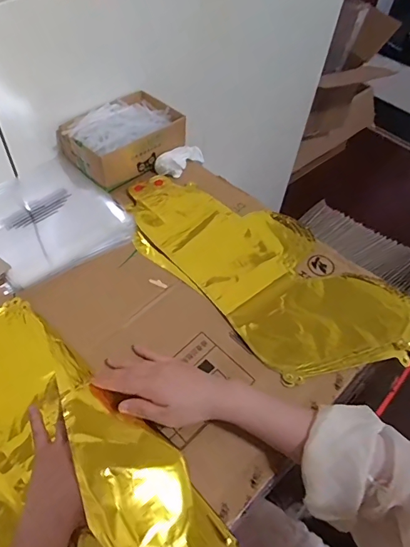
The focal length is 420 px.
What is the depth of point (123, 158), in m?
0.673
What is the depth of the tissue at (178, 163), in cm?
72.8
